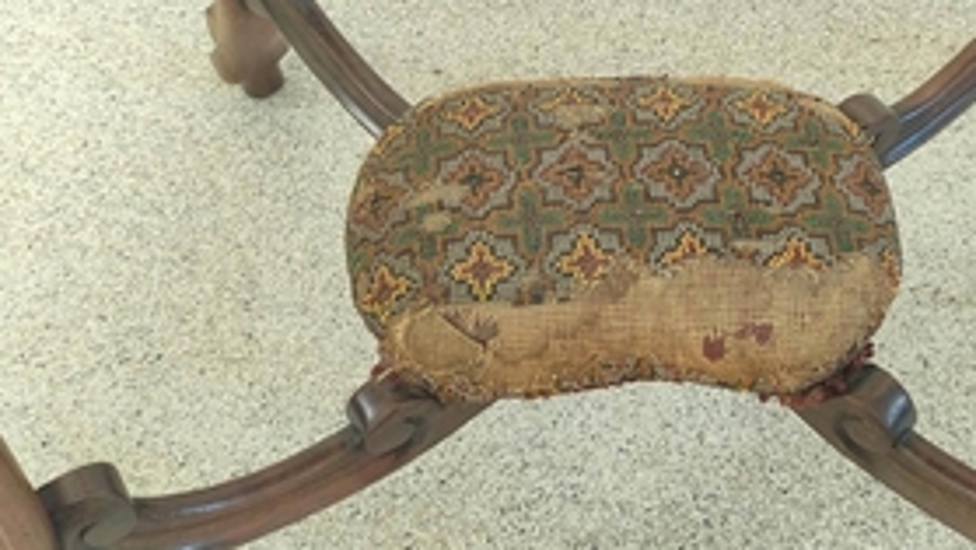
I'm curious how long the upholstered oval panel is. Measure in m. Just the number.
0.27
